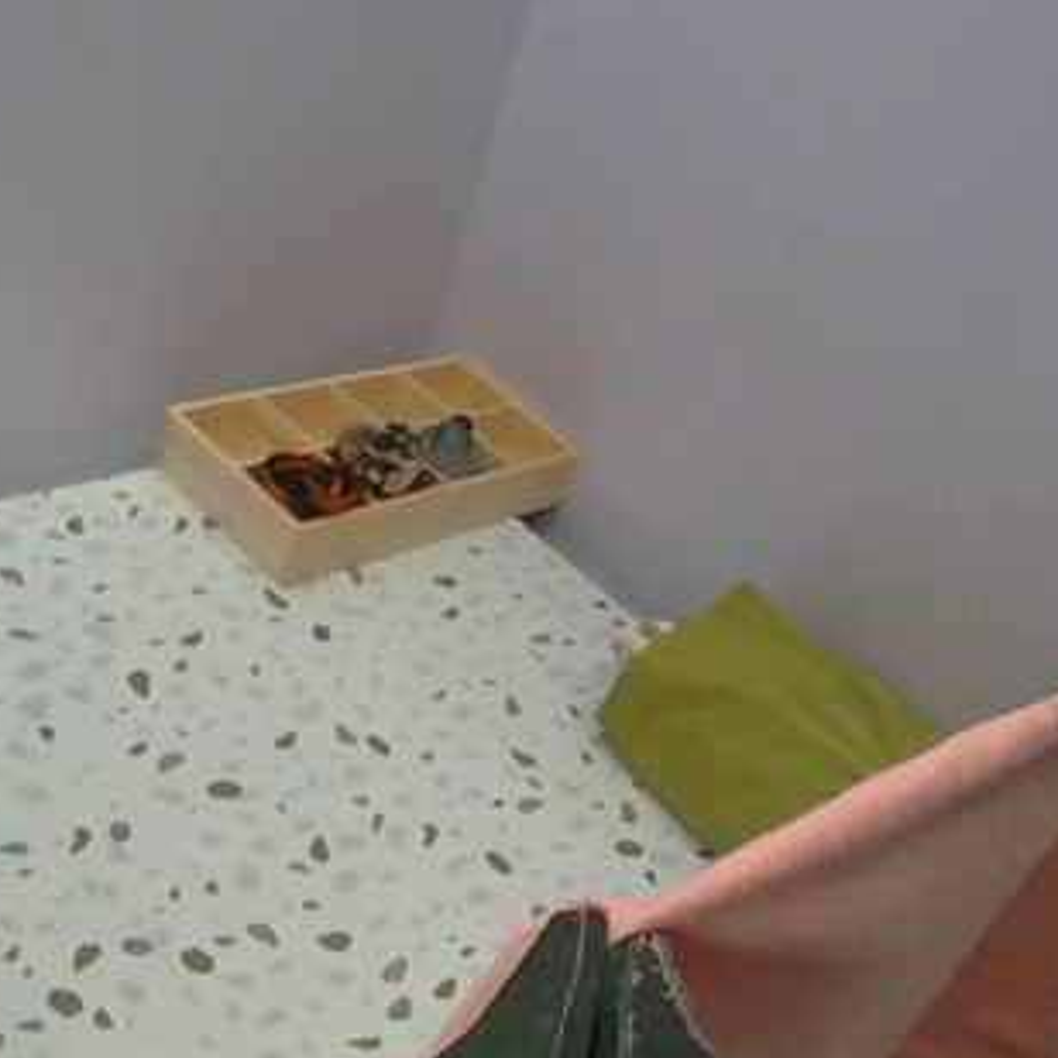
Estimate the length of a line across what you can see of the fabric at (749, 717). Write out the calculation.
Actual span ≈ 18.3 cm
Endpoints: (642, 782), (846, 660)
Span in pixels = √((846 − 642)² + (782 − 660)²) = 238 px
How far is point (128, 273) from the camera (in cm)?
93.0
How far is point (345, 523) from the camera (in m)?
0.985
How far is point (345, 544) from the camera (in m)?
0.999
